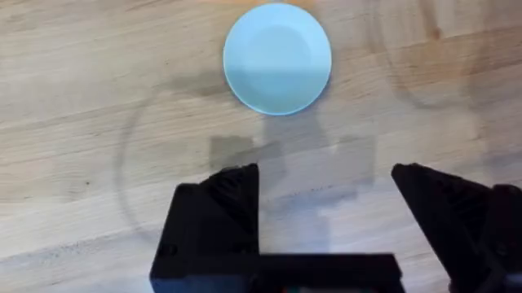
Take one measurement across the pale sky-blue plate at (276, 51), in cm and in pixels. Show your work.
Real size: about 11.4 cm
Edges: (223, 59), (331, 59)
Apparent size = 331 - 223 = 108 px
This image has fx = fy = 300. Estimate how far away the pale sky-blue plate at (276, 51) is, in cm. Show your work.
Distance from the camera = focal length * real size / apparent size = 300 * 11.4 / 108 = 31.7 cm
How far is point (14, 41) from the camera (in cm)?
30.2
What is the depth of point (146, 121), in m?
0.321
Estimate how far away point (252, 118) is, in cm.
32.8
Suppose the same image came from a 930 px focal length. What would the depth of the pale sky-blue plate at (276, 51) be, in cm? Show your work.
Distance from the camera = focal length * real size / apparent size = 930 * 11.4 / 108 = 98.2 cm
